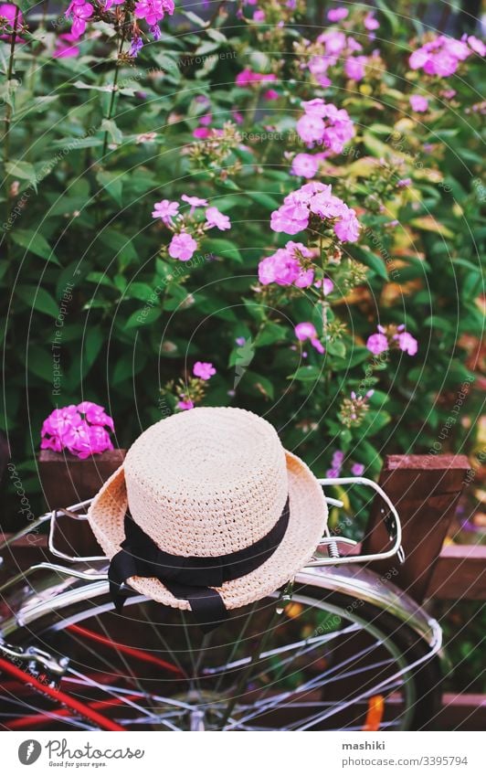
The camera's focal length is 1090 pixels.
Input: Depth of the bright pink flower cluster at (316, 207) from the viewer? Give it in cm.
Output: about 135.7 centimetres
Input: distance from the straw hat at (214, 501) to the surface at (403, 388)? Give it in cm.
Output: about 83.8 centimetres
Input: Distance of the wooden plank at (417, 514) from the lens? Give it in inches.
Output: about 61.2 inches
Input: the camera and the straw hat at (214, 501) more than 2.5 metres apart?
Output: no
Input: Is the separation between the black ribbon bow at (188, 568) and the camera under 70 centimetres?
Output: no
